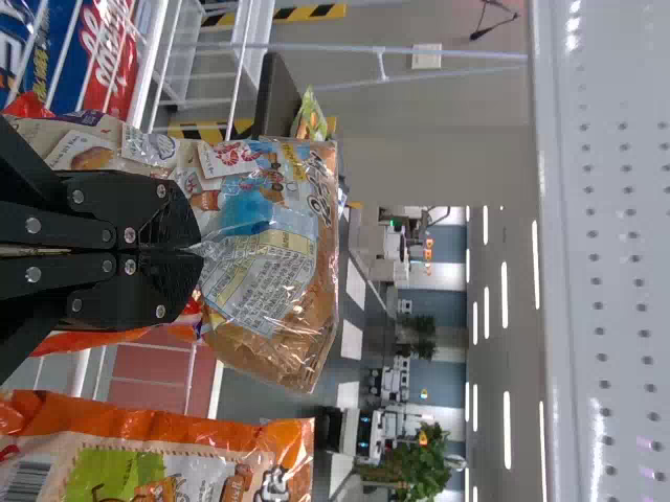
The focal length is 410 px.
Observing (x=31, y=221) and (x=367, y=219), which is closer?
(x=31, y=221)

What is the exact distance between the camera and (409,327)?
28.482 ft

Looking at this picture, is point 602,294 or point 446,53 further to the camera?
point 446,53

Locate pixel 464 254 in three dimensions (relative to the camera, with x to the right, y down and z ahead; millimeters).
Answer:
(2619, 128, 8687)

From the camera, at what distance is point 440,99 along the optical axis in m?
1.623

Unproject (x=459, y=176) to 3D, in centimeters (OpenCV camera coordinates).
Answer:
(55.8, -34.0, 193.1)

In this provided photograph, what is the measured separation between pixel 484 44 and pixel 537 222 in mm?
1646

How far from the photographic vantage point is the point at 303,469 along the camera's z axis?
0.285 meters

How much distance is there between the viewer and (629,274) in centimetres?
26.1

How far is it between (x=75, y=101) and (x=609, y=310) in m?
0.434

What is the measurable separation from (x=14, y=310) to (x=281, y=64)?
127.9cm

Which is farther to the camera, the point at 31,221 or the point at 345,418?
the point at 345,418

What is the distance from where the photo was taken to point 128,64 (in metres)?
0.378

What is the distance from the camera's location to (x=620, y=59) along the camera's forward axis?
11.78 inches

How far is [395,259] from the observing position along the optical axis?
26.143 ft

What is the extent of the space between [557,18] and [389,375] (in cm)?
845.7

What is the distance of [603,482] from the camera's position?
9.27 inches

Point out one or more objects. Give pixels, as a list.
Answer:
- brown bag (261, 282)
